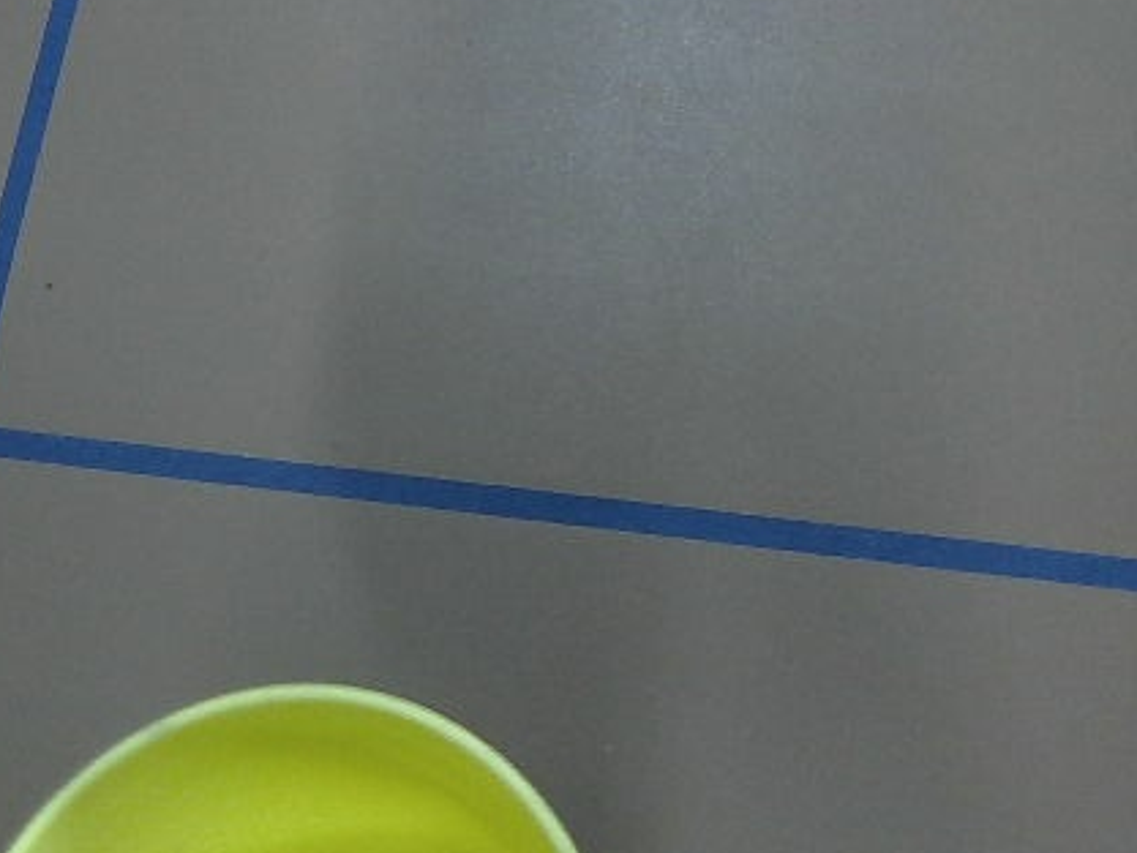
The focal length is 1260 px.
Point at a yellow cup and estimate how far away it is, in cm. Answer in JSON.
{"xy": [274, 821], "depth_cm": 21.0}
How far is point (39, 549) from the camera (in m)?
0.42
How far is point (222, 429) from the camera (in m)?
0.43
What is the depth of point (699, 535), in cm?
40.8
